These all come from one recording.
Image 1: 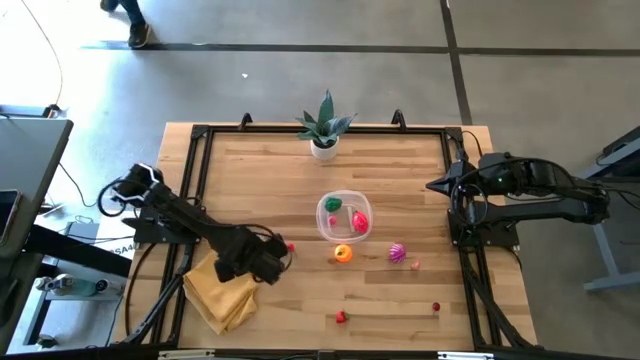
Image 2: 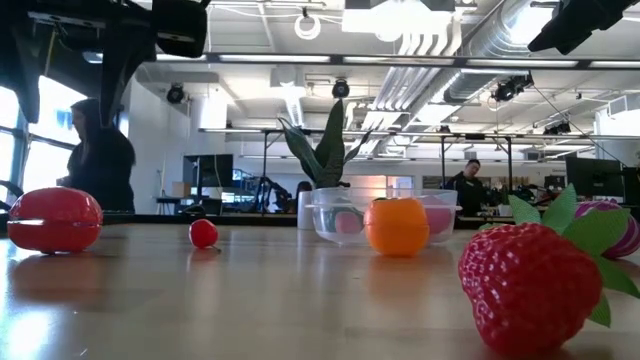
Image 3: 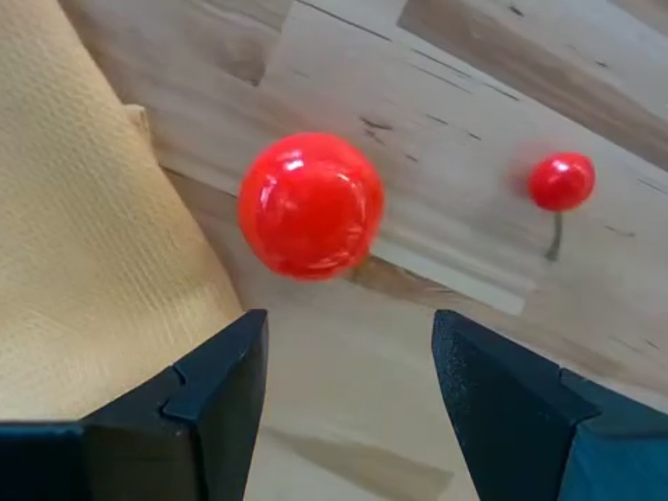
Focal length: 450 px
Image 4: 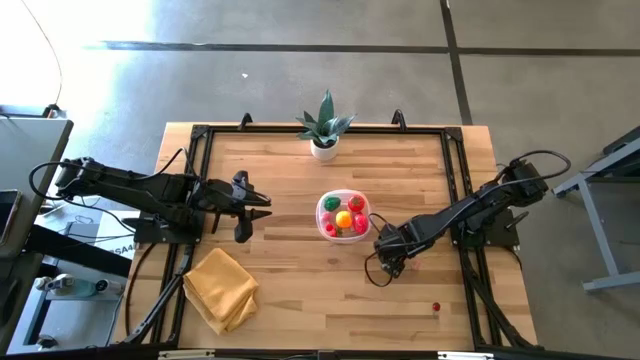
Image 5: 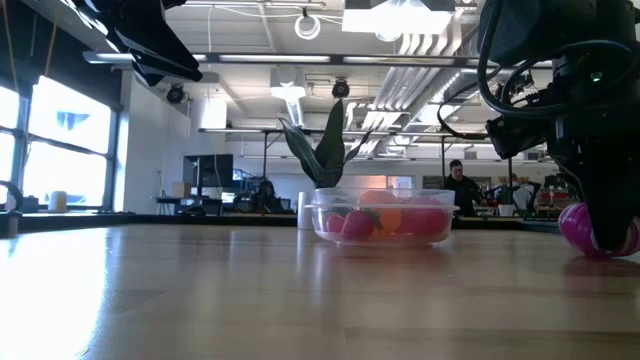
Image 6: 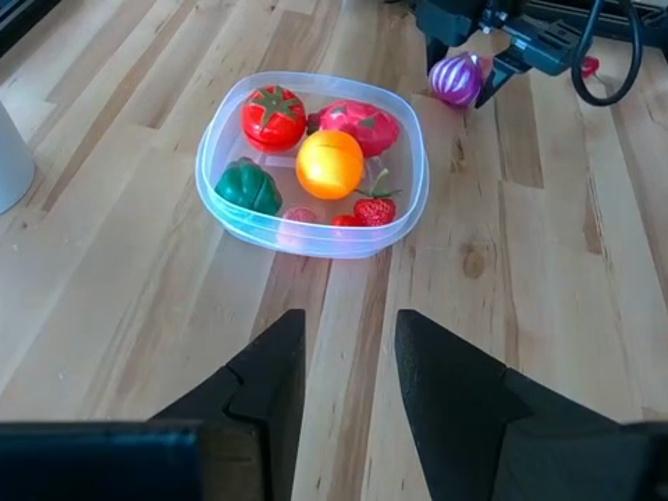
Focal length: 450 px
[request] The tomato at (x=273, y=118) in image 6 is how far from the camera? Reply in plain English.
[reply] Along the camera's viewing axis, the tomato at (x=273, y=118) in image 6 is 13.8 in out.
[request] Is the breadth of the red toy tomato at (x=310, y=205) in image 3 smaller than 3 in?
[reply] yes
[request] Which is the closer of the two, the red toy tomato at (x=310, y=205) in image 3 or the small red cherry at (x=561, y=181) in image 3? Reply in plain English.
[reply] Out of the red toy tomato at (x=310, y=205) in image 3 and the small red cherry at (x=561, y=181) in image 3, closest to the camera is the red toy tomato.
